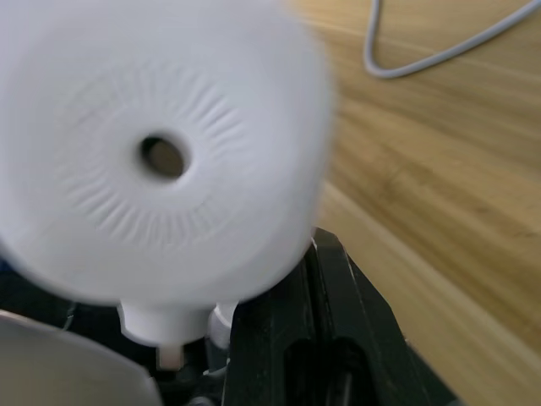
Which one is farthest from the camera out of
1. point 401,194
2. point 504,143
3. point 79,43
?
point 401,194

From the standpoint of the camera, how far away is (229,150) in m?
0.063

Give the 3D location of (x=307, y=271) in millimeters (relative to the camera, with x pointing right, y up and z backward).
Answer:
(8, -14, -71)

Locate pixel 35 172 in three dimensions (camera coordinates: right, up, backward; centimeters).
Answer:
(-4.4, 0.6, -6.1)

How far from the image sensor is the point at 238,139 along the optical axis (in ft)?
0.207

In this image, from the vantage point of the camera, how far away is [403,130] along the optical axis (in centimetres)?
27.7

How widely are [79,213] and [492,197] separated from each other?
24.0 centimetres

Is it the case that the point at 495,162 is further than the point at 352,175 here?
No

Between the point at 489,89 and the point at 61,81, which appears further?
the point at 489,89

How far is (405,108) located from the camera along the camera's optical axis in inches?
11.05

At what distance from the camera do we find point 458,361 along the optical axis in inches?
8.53

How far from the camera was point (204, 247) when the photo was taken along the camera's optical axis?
6.1 centimetres

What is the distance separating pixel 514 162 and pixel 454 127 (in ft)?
0.163

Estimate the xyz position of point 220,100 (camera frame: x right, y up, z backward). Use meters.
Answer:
(-0.010, 0.019, -0.062)

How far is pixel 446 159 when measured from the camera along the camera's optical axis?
245 mm

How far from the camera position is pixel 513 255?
20.4cm

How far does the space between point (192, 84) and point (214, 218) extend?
0.025 metres

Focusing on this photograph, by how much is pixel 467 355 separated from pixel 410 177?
0.131 m

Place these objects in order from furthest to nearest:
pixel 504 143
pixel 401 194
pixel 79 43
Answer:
1. pixel 401 194
2. pixel 504 143
3. pixel 79 43

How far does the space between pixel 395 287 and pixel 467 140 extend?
12.1 cm

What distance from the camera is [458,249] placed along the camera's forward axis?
0.228 meters

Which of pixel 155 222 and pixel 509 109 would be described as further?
pixel 509 109

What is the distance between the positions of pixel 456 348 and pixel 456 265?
0.055 meters
